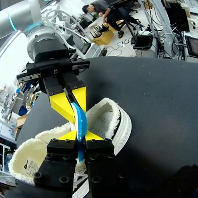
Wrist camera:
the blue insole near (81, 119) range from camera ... 9.9 cm
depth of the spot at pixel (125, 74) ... 21.9 cm
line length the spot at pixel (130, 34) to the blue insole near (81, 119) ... 216.4 cm
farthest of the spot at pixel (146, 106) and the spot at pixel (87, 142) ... the spot at pixel (146, 106)
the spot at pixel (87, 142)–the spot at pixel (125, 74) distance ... 18.2 cm
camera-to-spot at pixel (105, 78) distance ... 25.2 cm
